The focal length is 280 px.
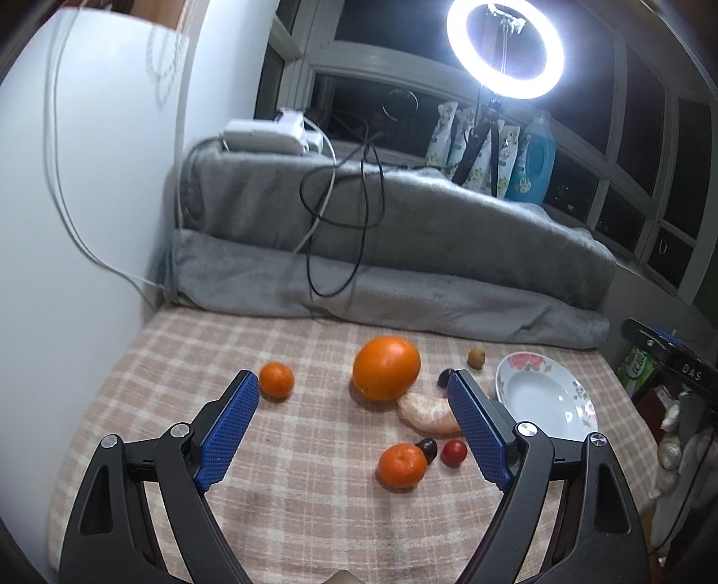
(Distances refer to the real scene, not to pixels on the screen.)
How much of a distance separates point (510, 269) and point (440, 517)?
0.373 meters

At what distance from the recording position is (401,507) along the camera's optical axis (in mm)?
180

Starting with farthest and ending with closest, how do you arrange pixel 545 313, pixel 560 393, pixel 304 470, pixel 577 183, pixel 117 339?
pixel 577 183, pixel 545 313, pixel 560 393, pixel 117 339, pixel 304 470

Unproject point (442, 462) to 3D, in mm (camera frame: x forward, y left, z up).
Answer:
(223, -86, -157)

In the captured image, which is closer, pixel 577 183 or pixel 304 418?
pixel 304 418

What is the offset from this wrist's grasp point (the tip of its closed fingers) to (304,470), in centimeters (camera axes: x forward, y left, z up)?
(6.9, 4.1, -11.1)

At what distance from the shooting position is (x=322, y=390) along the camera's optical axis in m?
0.280

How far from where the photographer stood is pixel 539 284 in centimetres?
41.0

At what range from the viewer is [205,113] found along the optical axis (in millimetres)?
323

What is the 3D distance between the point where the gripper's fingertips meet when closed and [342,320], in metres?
0.252

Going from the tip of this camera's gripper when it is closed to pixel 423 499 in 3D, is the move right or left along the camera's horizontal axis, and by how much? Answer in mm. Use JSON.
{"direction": "right", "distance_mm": 61}

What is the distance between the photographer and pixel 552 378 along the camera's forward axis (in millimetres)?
311

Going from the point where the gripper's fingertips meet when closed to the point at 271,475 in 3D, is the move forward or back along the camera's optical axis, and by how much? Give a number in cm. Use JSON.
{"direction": "forward", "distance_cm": 5.7}

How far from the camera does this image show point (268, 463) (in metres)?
0.197

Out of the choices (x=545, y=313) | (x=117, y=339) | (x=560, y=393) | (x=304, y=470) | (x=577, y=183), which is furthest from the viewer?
(x=577, y=183)

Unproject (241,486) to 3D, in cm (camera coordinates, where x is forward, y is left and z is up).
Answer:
(17.2, 9.0, -15.1)

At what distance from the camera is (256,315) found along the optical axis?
353mm

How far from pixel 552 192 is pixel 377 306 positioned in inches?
50.44

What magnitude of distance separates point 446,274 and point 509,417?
0.349 meters

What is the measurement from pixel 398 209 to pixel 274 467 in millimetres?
330

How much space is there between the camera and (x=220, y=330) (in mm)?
320

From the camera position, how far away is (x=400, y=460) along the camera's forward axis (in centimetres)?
19.2

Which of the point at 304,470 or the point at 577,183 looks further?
the point at 577,183

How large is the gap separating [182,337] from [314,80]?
1.053 meters

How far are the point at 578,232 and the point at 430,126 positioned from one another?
2.520 feet

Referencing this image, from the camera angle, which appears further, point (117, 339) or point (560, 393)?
point (560, 393)

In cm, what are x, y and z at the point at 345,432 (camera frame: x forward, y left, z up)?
(24.0, 0.7, -12.7)
